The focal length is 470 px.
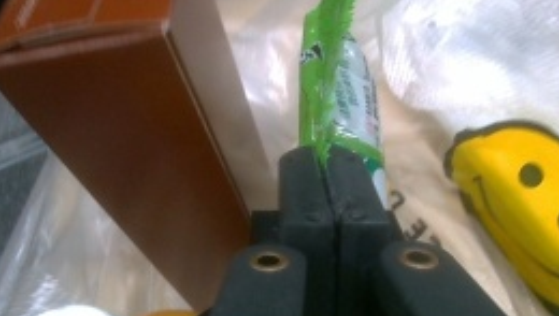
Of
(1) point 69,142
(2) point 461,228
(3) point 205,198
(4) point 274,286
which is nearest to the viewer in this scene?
(4) point 274,286

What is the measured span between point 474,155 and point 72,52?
20.3cm

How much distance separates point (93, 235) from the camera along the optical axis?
0.293 metres

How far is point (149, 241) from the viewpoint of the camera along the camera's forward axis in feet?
0.567

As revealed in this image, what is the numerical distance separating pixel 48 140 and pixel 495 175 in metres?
0.204

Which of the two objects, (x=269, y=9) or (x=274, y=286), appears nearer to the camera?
(x=274, y=286)

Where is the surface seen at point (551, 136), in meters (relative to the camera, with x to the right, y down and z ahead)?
(0.122, -0.010, 0.211)

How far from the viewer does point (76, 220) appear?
303mm

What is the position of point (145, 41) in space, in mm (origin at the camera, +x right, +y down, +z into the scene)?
(-30, -26, 104)

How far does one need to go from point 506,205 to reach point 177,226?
0.537 ft

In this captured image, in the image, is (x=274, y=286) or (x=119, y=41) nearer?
(x=274, y=286)

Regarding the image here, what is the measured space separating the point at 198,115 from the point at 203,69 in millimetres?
13

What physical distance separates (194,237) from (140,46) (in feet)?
0.283

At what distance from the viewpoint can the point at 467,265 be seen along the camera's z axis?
24.3 centimetres

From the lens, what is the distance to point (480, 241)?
24.9 cm

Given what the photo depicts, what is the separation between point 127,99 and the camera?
11.7 centimetres

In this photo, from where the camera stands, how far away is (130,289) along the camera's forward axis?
26.9 cm

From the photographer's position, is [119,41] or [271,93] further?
[271,93]

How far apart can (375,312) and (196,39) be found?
0.271 ft

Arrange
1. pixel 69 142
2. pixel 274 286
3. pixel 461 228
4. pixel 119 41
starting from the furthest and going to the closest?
pixel 461 228 → pixel 69 142 → pixel 119 41 → pixel 274 286

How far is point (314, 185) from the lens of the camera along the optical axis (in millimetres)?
91

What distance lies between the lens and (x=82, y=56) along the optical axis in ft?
0.348

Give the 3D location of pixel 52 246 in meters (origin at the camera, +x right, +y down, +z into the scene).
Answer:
(-0.145, 0.056, 0.296)
